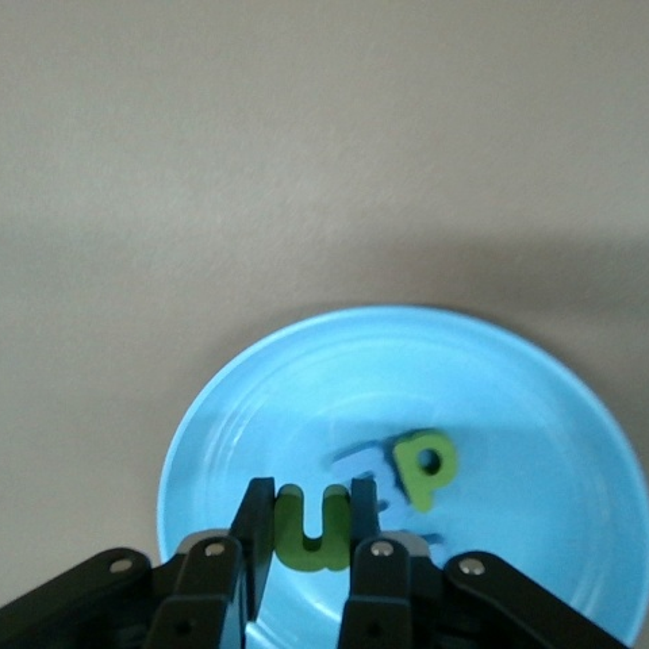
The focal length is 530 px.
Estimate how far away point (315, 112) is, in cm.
21.2
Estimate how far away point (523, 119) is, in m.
0.202
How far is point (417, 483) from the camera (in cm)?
21.6
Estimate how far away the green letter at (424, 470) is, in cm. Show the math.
True span ≈ 2.4 cm
Endpoints: (402, 479), (457, 459)
Apparent span = sqrt((457 - 402)^2 + (479 - 459)^2) = 59 px
Distance from the camera = focal length * true span / apparent span = 530 * 2.4 / 59 = 21.6 cm
